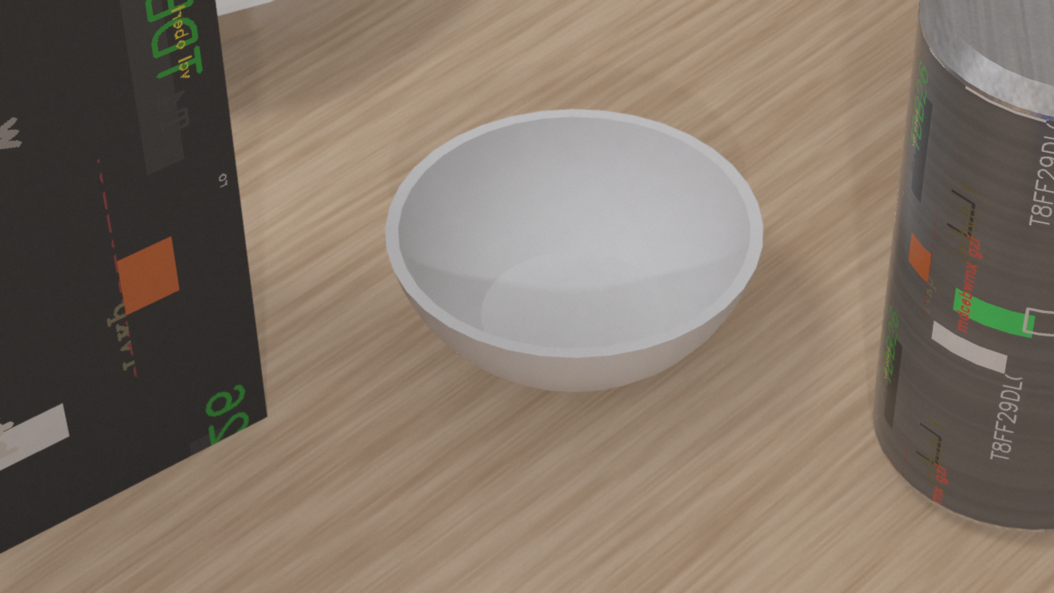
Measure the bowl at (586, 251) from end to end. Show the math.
Physical size ≈ 8.6 cm
Edge pixels: (386, 242), (758, 259)
Size in the image = √((758 − 386)² + (259 − 242)²) = 372 px
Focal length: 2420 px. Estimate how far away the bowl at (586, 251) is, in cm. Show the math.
Distance = focal length × physical size ÷ size in the image = 2420 × 8.6 ÷ 372 = 55.9 cm
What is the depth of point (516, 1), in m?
0.684
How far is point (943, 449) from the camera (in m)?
0.524
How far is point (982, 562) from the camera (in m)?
0.529
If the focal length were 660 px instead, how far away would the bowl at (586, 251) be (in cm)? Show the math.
Distance = focal length × physical size ÷ size in the image = 660 × 8.6 ÷ 372 = 15.3 cm
